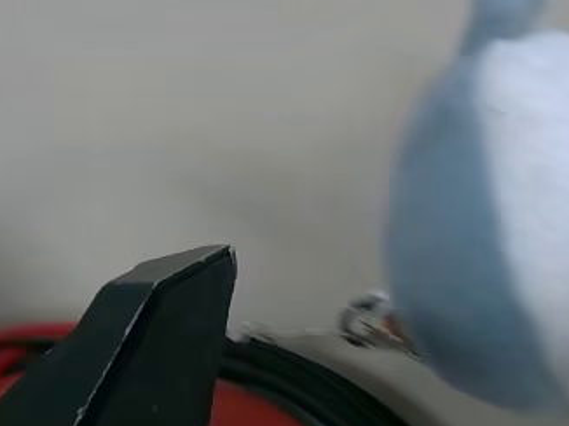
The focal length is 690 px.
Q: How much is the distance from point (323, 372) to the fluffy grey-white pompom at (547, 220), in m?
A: about 0.074 metres
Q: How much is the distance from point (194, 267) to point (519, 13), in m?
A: about 0.085 metres
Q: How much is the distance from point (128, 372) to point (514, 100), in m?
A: about 0.080 metres
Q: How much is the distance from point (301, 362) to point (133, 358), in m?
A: about 0.101 metres
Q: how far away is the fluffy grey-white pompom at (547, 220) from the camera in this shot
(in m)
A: about 0.110 metres
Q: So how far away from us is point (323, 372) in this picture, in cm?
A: about 16.5 centimetres
